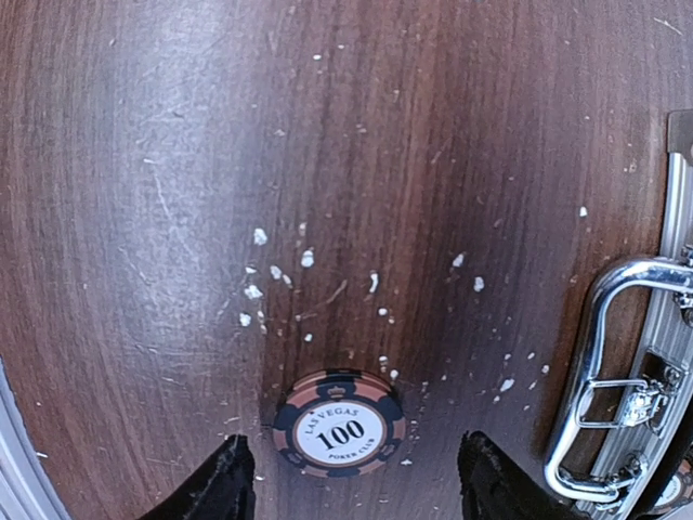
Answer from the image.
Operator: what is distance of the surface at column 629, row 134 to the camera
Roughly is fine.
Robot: approximately 9 centimetres
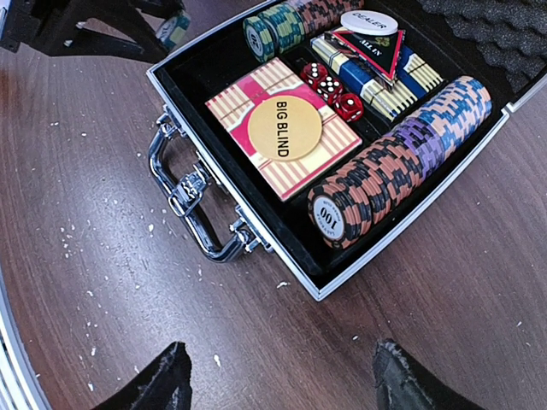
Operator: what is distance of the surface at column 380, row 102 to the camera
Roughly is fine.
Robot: approximately 19 centimetres
